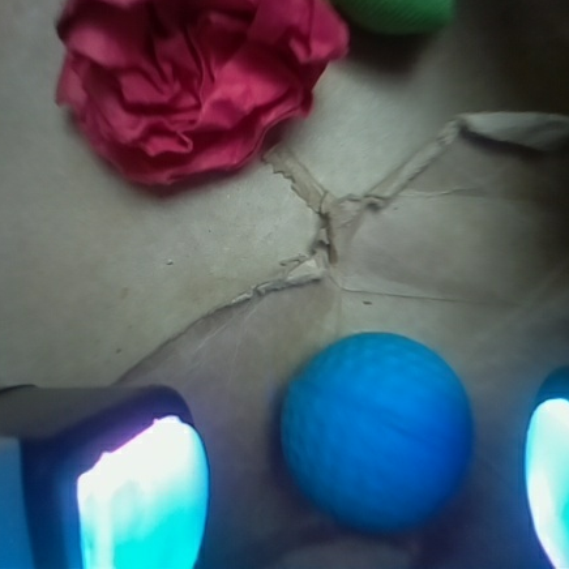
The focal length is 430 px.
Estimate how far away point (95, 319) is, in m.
0.100
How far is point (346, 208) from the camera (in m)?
0.105
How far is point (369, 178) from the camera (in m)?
0.115
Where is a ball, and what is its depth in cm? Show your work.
Location: (377, 432)
Edges: (309, 362), (445, 499)
Size in pixels = √((445 - 309)² + (499 - 362)²) = 193 px
Actual size ≈ 3.8 cm
Depth = focal length · actual size / size in pixels = 430 · 3.8 / 193 = 8.5 cm
